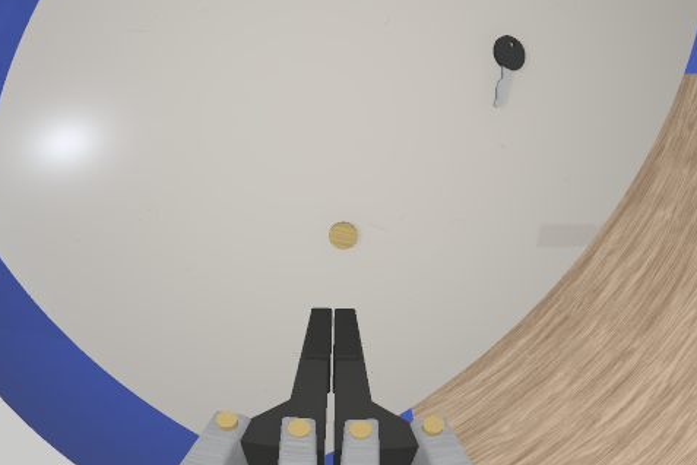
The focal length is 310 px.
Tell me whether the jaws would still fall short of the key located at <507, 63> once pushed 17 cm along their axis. no
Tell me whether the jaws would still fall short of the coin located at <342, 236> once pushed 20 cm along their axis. no
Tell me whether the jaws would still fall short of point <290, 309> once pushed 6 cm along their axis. yes
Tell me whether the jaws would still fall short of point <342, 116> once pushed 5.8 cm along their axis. yes
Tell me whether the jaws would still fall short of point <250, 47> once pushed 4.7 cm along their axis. yes
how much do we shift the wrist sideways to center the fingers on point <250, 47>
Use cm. 5.1 cm left to line up with point <250, 47>.
